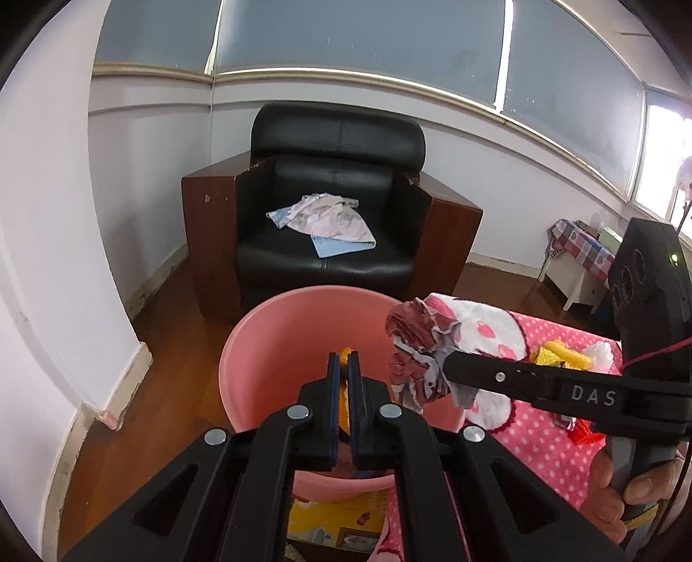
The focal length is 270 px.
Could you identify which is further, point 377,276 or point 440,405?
point 377,276

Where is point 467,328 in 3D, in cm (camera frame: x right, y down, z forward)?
(16.6, 4.7, 33.1)

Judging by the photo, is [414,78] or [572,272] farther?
[572,272]

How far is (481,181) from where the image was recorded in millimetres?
1325

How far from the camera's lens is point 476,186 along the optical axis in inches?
53.18

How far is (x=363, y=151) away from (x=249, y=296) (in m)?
0.801

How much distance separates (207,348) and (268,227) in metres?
0.459

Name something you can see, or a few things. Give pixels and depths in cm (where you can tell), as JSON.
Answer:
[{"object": "black armchair", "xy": [329, 216], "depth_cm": 86.4}, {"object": "orange peel", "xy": [345, 355]}, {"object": "pink bin", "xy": [281, 346], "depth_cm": 30.2}, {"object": "checked table", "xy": [580, 255]}]

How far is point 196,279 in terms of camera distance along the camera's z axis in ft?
2.714

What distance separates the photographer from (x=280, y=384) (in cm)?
32.0

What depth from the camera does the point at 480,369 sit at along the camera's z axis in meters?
0.131

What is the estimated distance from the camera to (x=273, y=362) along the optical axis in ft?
0.972

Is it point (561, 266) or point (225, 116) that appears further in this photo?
point (561, 266)

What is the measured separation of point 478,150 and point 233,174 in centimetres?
130.5

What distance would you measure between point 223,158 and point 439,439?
160.4cm

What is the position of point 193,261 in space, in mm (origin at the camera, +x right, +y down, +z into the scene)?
(-502, -105, 784)

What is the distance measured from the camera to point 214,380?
72.4 centimetres

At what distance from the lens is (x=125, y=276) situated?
2.645ft
